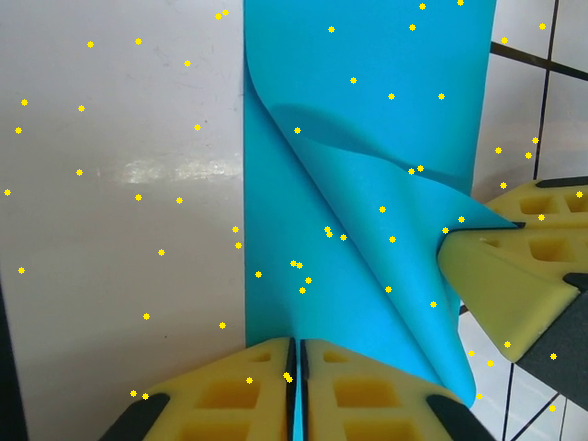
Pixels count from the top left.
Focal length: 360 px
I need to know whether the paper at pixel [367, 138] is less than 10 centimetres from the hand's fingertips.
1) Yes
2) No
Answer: 1
